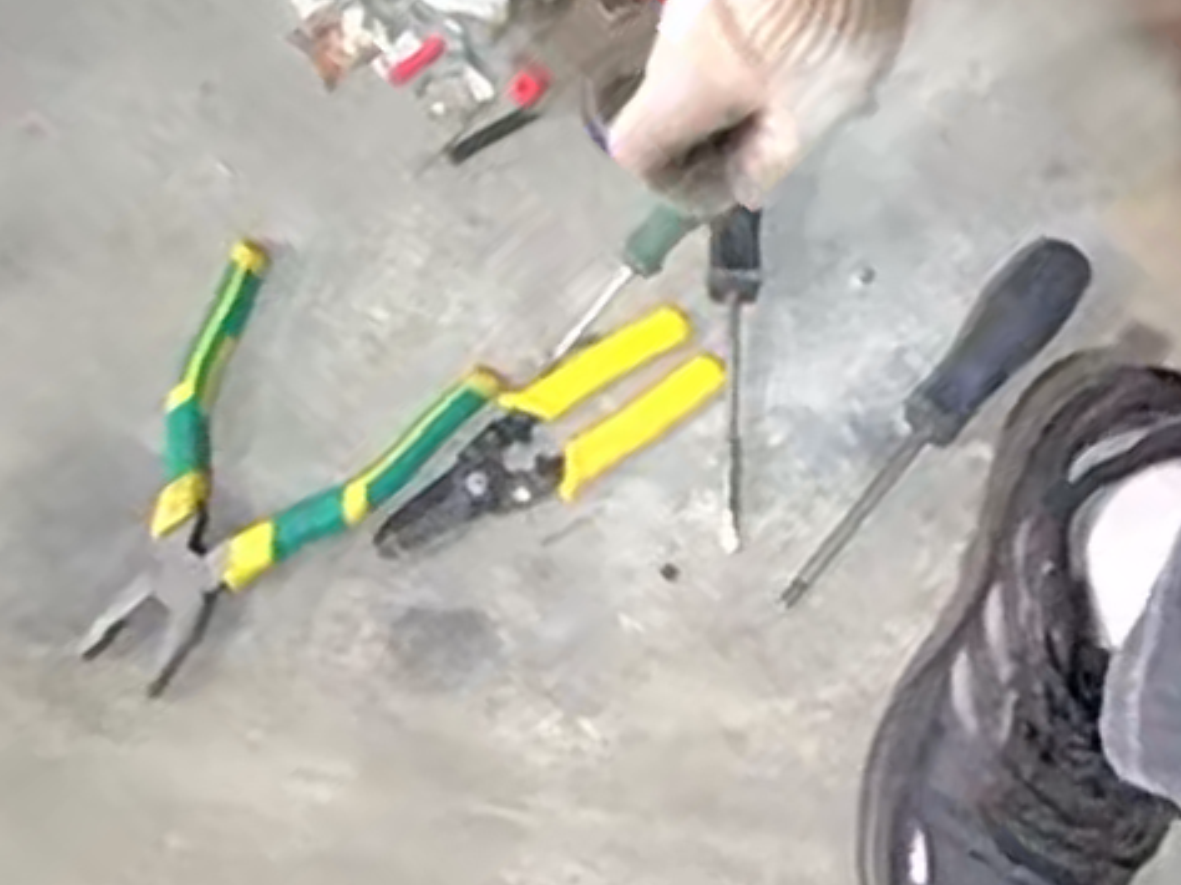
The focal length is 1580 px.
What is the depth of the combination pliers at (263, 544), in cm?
68.1
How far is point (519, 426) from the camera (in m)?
0.69
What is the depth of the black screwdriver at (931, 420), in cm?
68.3
